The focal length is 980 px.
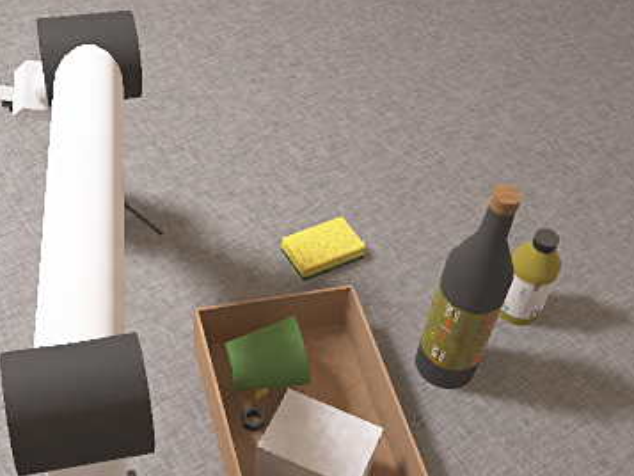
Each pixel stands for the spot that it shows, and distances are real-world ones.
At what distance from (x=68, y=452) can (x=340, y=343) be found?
0.630m

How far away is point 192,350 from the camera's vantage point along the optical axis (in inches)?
47.73

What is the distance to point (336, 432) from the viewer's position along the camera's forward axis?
3.491ft

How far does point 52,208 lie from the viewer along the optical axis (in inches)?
31.28

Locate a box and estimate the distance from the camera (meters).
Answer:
(317, 453), 1.043 meters

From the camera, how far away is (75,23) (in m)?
0.971

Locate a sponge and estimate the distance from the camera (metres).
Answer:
(322,247), 1.321 metres

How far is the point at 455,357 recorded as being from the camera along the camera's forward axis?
3.839 feet

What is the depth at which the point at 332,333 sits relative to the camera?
1253mm

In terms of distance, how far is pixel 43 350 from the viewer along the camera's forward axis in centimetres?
66.2

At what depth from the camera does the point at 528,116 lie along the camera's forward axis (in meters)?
1.596

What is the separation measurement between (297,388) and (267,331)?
0.327 feet

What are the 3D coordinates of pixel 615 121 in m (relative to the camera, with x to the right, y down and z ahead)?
(0.473, -0.183, 1.610)

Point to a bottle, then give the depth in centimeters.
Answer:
(531,277), 123.2 centimeters

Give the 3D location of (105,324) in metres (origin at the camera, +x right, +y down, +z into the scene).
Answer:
(-0.154, 0.063, 0.701)
